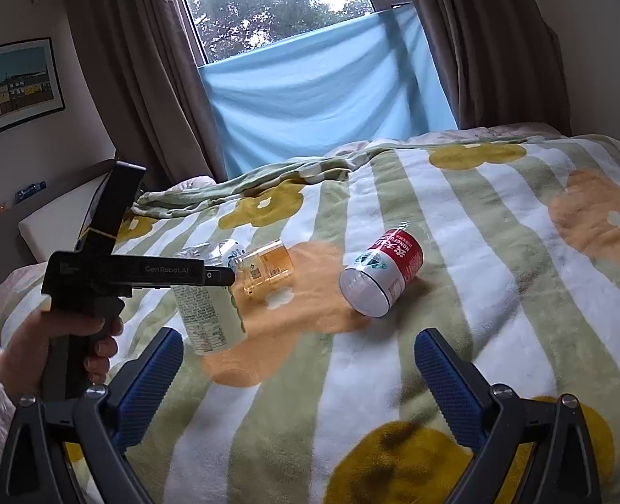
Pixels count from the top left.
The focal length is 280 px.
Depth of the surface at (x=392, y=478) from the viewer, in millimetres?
Approx. 144 mm.

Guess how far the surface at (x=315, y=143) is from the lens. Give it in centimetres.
Approx. 122.0 cm.

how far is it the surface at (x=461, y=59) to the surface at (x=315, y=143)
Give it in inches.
Approx. 29.5 in.

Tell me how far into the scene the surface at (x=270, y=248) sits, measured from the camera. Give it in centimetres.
Approx. 42.0 cm.

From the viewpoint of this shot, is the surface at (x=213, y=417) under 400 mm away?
Yep.

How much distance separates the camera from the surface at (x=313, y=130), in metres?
Approx. 1.192 m.

